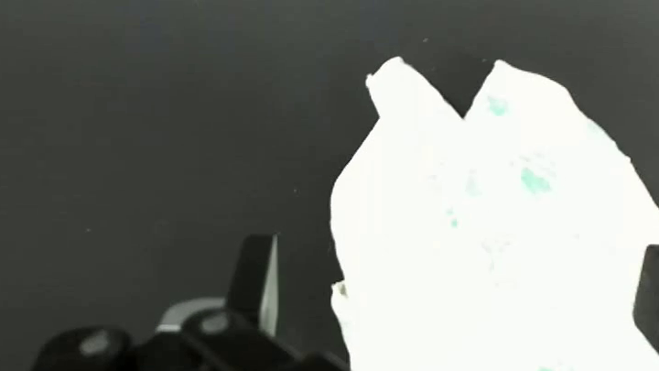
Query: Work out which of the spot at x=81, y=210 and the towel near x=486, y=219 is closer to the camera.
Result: towel near x=486, y=219
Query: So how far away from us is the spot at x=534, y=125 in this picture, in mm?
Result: 262
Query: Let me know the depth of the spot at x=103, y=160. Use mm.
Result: 325
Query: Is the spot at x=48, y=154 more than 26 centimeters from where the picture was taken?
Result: Yes
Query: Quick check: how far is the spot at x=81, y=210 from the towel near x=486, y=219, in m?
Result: 0.198
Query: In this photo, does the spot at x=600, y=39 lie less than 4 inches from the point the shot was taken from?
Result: No
